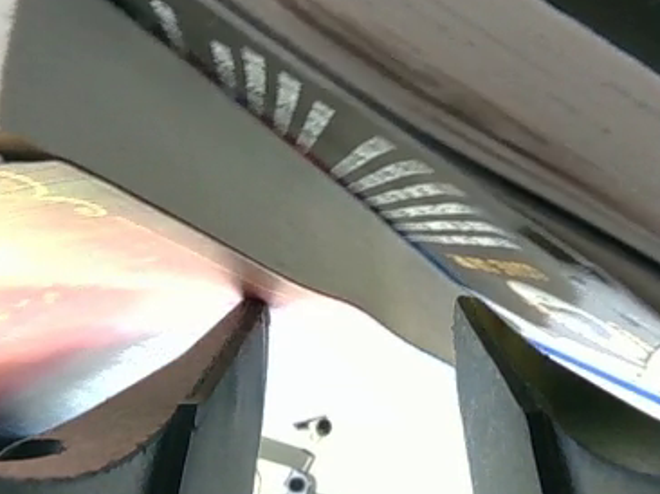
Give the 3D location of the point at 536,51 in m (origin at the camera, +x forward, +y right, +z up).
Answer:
(0.071, 0.021, 0.020)

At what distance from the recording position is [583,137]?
0.072 m

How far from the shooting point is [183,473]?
81 mm

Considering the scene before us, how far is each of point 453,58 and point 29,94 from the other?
0.048 m

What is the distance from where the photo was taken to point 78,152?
8.6 cm

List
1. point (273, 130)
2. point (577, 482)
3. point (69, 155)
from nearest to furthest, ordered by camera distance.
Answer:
point (577, 482) → point (69, 155) → point (273, 130)

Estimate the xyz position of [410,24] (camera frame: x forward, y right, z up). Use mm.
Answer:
(70, 8, 23)

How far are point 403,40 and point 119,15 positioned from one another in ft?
0.137

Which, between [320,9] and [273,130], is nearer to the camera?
[320,9]

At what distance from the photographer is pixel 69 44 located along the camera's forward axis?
0.283ft

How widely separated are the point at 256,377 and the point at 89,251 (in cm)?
3.8

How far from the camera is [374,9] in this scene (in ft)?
0.229

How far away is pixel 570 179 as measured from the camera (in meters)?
0.073

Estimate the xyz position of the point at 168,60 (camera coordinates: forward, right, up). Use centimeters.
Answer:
(9.6, -2.2, 2.5)

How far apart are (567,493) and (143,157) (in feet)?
0.210

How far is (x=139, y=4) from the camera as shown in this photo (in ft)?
0.284

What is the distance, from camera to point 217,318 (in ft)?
0.488

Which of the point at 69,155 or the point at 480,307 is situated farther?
the point at 480,307

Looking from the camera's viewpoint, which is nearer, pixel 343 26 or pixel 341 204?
pixel 343 26

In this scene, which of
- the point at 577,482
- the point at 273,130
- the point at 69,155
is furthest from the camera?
the point at 273,130

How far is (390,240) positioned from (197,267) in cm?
3.5

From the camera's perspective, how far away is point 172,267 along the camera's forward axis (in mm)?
124
